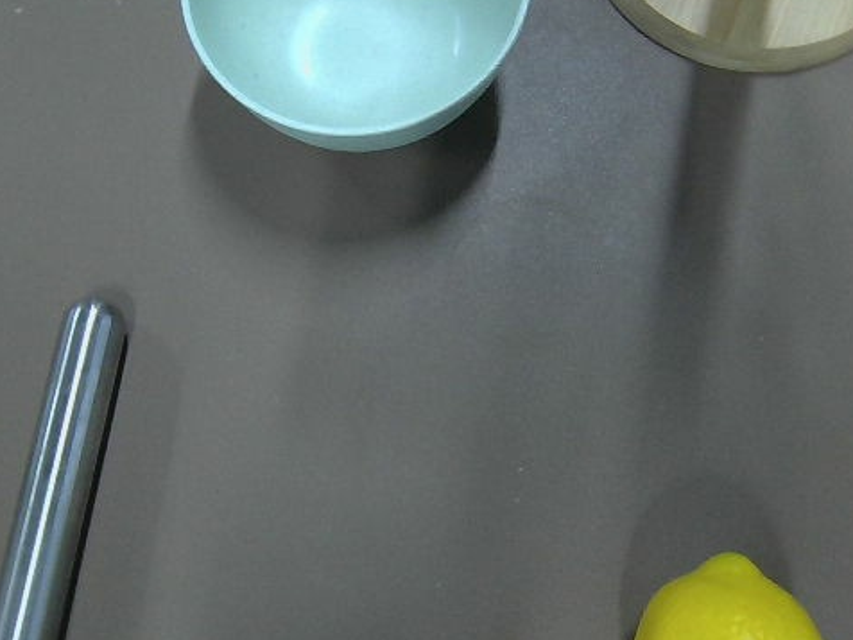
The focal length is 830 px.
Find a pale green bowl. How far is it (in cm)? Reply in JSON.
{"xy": [353, 22], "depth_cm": 36.9}
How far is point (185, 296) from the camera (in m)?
0.349
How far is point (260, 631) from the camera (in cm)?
31.8
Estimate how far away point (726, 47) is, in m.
0.354
